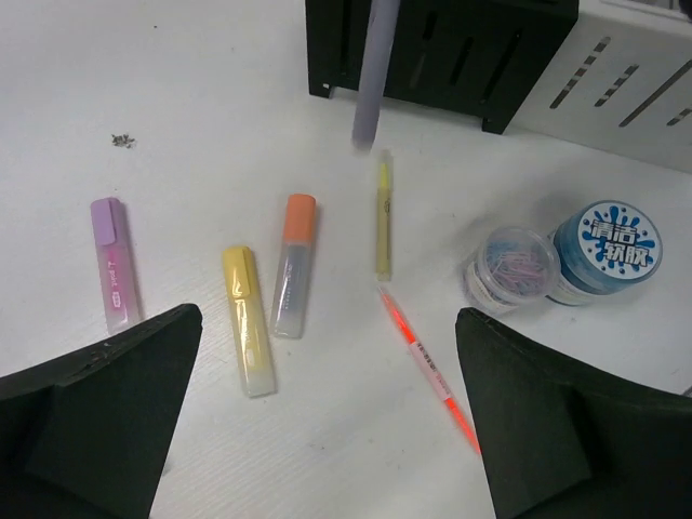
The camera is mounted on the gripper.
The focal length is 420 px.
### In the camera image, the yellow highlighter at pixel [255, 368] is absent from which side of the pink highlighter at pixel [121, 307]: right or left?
left

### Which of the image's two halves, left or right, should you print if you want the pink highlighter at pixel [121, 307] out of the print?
right

